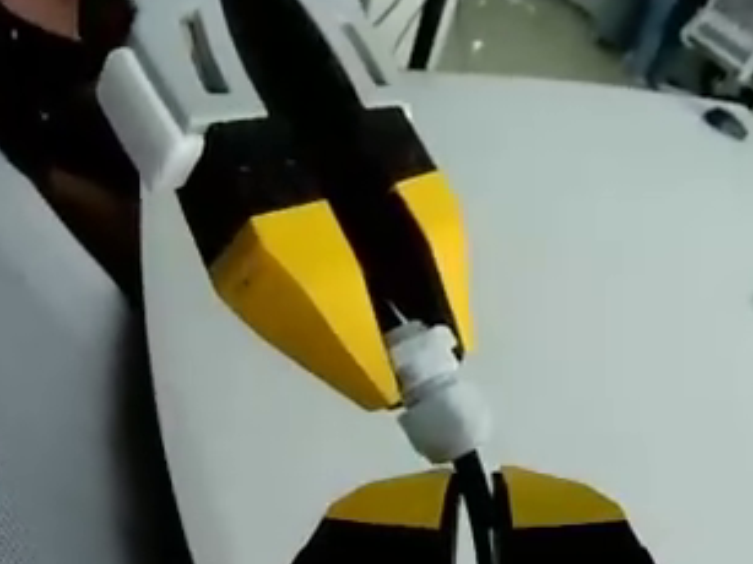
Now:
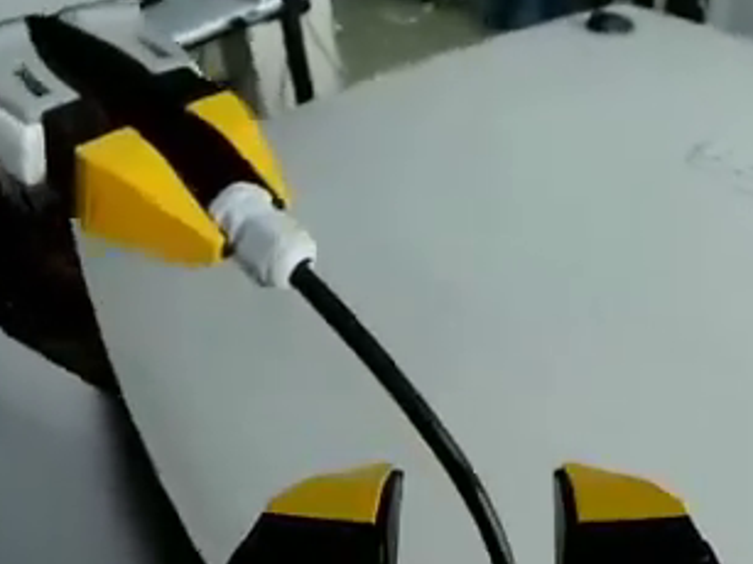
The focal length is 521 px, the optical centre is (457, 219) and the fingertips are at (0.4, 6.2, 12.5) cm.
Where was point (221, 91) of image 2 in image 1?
[435, 168]
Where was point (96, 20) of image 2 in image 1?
out of view
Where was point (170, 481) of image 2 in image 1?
[171, 434]
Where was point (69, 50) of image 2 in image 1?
[262, 11]
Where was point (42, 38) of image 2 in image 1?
out of view
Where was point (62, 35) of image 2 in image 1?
out of view
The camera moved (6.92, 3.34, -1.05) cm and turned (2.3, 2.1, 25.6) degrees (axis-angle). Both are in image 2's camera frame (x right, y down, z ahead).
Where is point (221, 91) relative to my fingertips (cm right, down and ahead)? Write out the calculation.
Same point in image 1: (435, 168)
Lens distortion: too large to triangulate
Depth by eye ≈ 16.0 cm
Right of the camera ≈ -8.0 cm
Down from the camera ≈ -4.3 cm
Offset = (right, down, depth) - fingertips = (-8.0, -4.3, 16.0) - (0.4, 6.2, 12.5) = (-8.4, -10.5, 3.5) cm
Between the fingers? no
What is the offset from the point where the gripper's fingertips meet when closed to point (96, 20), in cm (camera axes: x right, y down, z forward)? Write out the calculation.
Same point in image 1: out of view, so can't triangulate
Depth by eye ≈ 15.4 cm
Right of the camera ≈ -13.9 cm
Down from the camera ≈ -7.7 cm
Offset = (right, down, depth) - fingertips = (-13.9, -7.7, 15.4) - (0.4, 6.2, 12.5) = (-14.3, -13.9, 2.9) cm
Between the fingers? no
